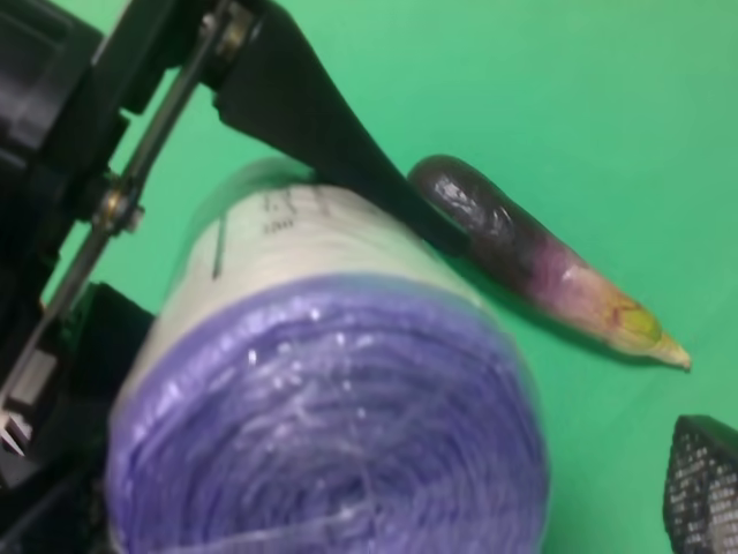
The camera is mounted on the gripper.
Prompt: Verify: width of the dark purple eggplant > 5.4 cm?
Response: No.

Prompt: Give me the longest visible dimension of the dark purple eggplant.
Response: 15.9 cm.

Prompt: Tell me how far into the scene the dark purple eggplant sits, measured from the camera.
Response: 35.7 cm.

